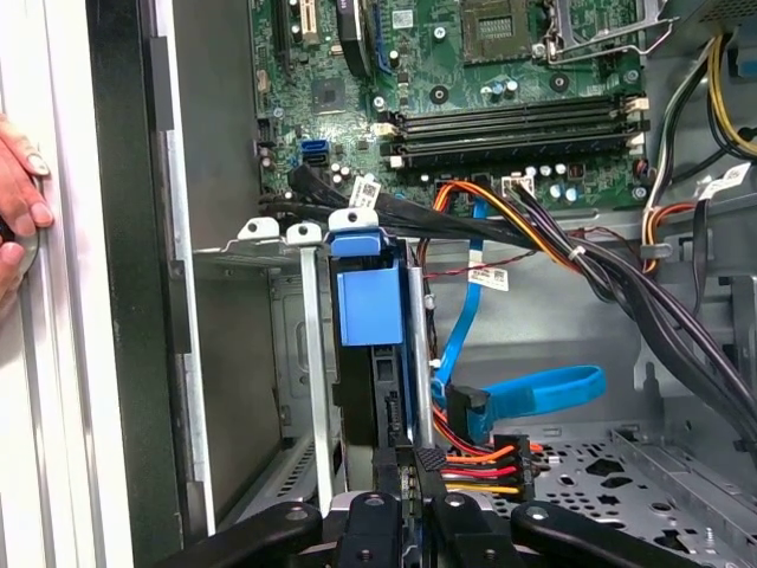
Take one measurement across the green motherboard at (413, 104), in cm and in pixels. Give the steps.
Actual size ≈ 23.1 cm
Endpoints: (257, 104), (627, 104)
Apparent size = 627 − 257 = 370 px
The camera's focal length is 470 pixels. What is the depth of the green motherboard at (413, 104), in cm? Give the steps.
Depth = focal length × actual size ÷ apparent size = 470 × 23.1 ÷ 370 = 29.3 cm
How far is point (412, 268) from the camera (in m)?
0.175
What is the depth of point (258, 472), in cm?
25.7
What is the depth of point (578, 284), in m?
0.312
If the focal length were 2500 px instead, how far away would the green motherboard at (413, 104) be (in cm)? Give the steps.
Depth = focal length × actual size ÷ apparent size = 2500 × 23.1 ÷ 370 = 156.1 cm
